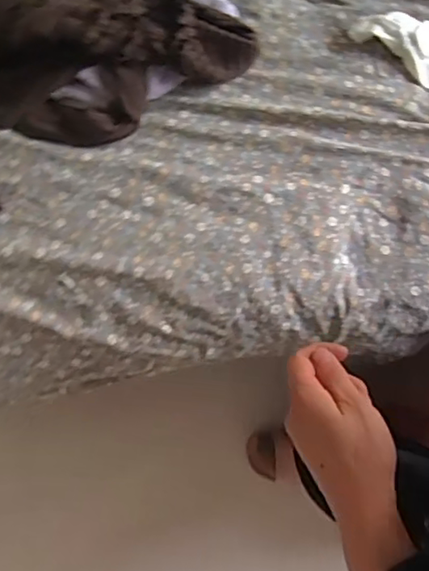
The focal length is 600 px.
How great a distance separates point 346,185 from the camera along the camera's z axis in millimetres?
821

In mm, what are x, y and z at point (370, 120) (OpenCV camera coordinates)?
(223, -237, 814)

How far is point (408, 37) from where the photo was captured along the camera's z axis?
808mm

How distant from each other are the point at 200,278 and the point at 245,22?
400mm

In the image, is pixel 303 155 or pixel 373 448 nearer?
pixel 373 448

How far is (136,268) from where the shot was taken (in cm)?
82.7

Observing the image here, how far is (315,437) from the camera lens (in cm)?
43.4

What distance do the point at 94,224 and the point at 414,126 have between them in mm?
471

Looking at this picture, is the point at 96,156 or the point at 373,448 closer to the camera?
the point at 373,448

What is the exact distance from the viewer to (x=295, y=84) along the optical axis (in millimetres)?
849

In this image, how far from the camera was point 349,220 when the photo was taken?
0.817m

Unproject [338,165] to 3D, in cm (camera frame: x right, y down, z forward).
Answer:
(17.7, -17.1, 82.1)

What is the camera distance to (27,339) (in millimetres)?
882

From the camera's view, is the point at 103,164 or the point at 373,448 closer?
the point at 373,448

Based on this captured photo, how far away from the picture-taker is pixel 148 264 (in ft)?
2.708

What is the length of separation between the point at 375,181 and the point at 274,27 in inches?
11.35

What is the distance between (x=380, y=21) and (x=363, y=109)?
0.433 ft

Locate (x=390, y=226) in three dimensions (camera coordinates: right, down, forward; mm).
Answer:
(248, -83, 813)

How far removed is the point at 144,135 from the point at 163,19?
16.6 centimetres

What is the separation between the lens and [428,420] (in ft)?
3.993

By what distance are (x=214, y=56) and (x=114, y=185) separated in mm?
232
